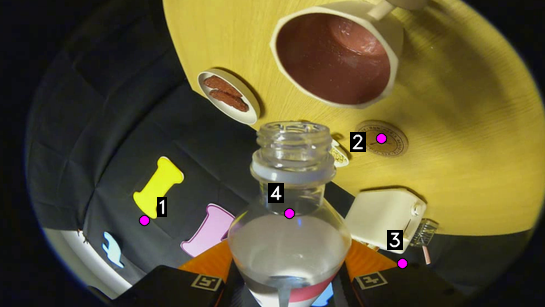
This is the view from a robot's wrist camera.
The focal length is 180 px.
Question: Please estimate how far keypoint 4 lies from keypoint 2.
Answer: Roughly 0.265 metres.

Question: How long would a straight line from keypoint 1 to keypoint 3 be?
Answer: Best guess: 1.304 metres.

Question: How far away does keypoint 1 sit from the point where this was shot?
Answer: The camera is 0.636 metres from keypoint 1.

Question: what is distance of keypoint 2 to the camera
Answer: About 0.267 metres from the camera.

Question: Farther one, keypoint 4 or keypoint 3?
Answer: Farther: keypoint 3

